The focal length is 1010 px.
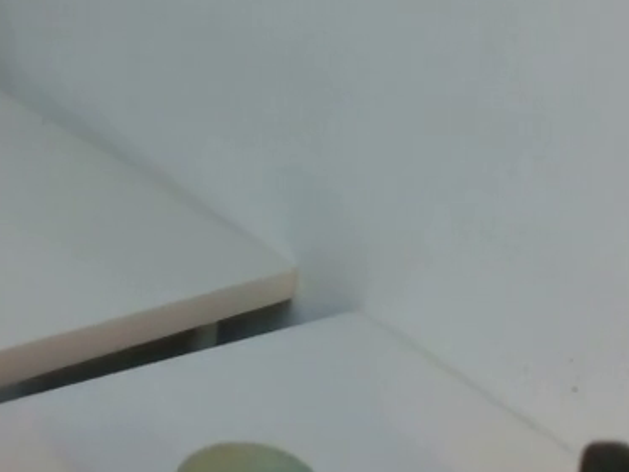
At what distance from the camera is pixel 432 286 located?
2.755ft

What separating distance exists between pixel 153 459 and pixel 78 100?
596 mm

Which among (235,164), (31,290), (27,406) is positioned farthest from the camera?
(235,164)

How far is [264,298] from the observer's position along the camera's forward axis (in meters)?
0.948

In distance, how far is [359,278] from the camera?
0.897m

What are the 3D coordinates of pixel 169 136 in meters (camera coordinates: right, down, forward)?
(-0.152, -0.105, 1.058)

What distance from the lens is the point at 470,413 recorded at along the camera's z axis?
808 mm

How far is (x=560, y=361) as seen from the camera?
75.6 cm

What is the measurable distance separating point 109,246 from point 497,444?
1.309 feet

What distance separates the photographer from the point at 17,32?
4.055ft

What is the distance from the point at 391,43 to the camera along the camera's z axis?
32.25 inches

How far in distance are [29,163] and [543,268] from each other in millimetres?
607

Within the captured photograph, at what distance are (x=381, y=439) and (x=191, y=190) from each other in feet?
1.299

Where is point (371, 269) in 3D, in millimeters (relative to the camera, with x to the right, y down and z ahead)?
(49, 29, 886)

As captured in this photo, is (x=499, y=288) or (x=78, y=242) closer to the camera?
(x=499, y=288)

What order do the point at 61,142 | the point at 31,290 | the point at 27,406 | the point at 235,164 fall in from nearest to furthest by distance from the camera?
the point at 27,406 → the point at 31,290 → the point at 235,164 → the point at 61,142

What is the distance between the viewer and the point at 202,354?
0.822 m

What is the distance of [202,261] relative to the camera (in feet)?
3.113

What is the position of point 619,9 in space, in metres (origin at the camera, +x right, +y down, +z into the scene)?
(0.196, -0.146, 0.675)

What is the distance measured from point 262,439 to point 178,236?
31.3cm

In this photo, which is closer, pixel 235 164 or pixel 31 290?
pixel 31 290

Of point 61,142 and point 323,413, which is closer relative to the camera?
point 323,413

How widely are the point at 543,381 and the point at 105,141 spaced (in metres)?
0.598
